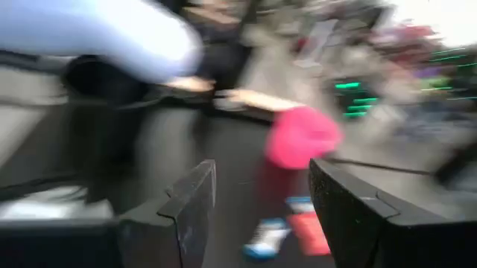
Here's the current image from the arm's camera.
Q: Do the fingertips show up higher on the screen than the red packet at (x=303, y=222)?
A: yes
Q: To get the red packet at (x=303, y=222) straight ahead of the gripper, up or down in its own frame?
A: down
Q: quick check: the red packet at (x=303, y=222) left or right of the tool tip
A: right
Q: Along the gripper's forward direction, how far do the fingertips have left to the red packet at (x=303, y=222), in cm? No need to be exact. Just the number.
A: 31
